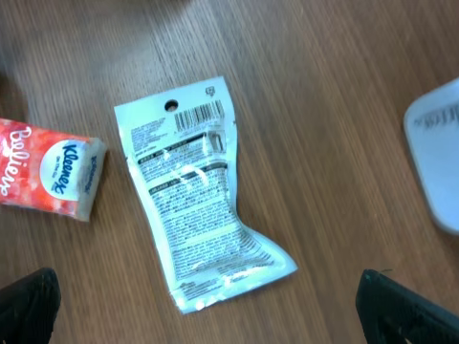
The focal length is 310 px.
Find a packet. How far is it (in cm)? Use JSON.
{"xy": [221, 261], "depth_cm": 18.5}
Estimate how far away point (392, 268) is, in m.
0.203
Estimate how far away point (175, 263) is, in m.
0.192
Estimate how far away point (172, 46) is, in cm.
22.4
